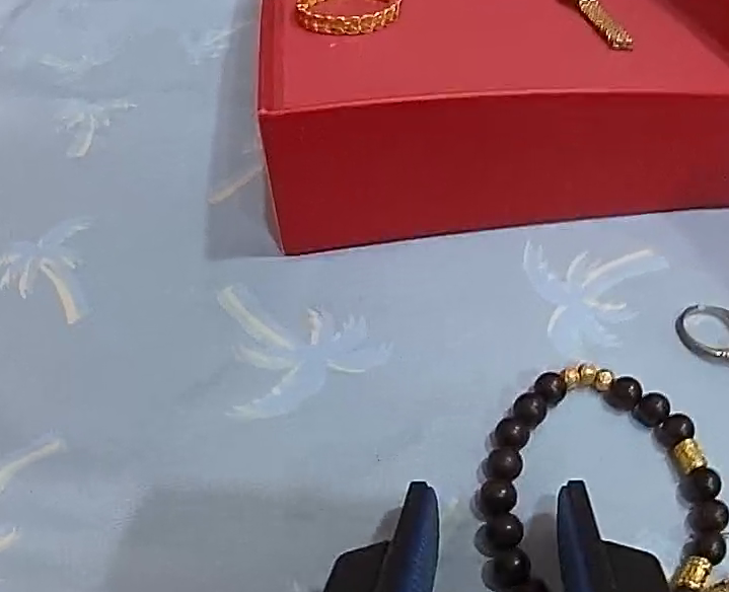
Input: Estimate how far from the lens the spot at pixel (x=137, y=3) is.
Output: about 34.2 cm
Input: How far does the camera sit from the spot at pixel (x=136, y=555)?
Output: about 12.2 cm
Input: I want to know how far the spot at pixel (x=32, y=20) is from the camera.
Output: about 33.9 cm
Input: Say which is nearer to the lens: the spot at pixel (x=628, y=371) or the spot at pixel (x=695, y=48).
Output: the spot at pixel (x=628, y=371)
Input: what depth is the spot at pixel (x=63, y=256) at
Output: about 19.3 cm
